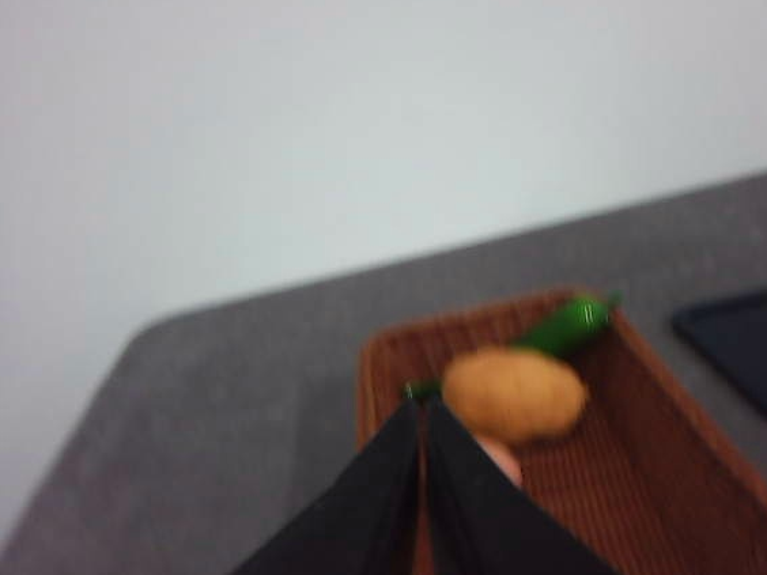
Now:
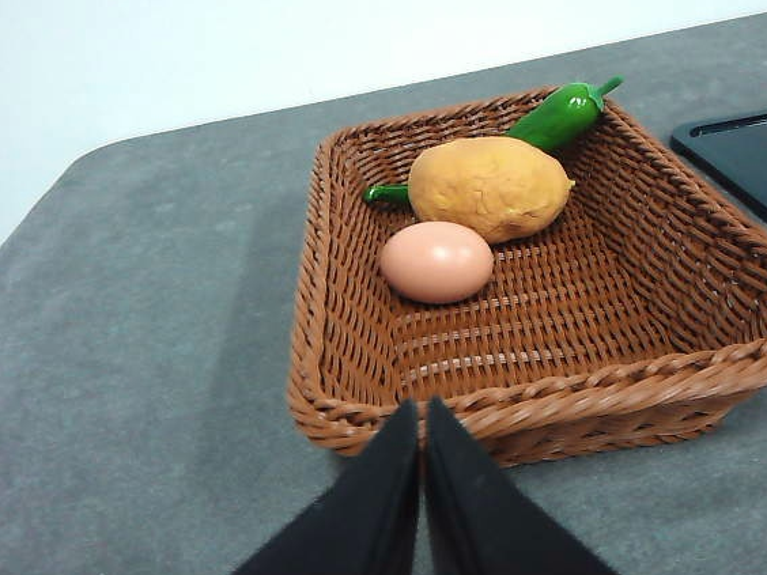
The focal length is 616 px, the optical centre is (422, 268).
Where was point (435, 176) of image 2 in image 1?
[467, 391]
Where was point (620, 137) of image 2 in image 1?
[627, 352]
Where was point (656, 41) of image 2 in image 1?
[653, 208]
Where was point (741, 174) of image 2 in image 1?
[738, 367]
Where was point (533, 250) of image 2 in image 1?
[558, 456]
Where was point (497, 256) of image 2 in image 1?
[524, 462]
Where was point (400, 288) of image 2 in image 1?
hidden
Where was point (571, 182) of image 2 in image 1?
[586, 392]
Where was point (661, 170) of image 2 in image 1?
[663, 397]
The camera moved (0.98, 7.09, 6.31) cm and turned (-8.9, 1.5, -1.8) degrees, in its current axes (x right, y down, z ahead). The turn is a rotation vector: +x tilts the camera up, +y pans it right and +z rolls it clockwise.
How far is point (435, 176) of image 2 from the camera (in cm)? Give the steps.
Same point in image 1: (467, 391)
Lens distortion: small
Corrected for the turn = (467, 391) rotated by (8.9, -1.5, 1.8) degrees = (448, 295)
Disparity in y = 295 - 176 = 119 px
Pixels from centre = 295 - 268 = 27 px
Depth = (focal length * move down - pixels from centre * move ahead) / disparity = (616 * 7.09 - 27 * 6.31) / 119 = (4367.44 - 170.37) / 119 = 4197.07 / 119 = 35.3 cm
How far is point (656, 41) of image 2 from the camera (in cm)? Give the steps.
Same point in image 1: (653, 208)
Lens distortion: small
Corrected for the turn = (653, 208) rotated by (8.9, -1.5, 1.8) degrees = (644, 117)
Disparity in y = 117 - 41 = 76 px
Pixels from centre = 117 - 268 = -151 px
Depth = (focal length * move down - pixels from centre * move ahead) / disparity = (616 * 7.09 - (-151) * 6.31) / 76 = (4367.44 - (-952.81)) / 76 = 5320.25 / 76 = 70.0 cm
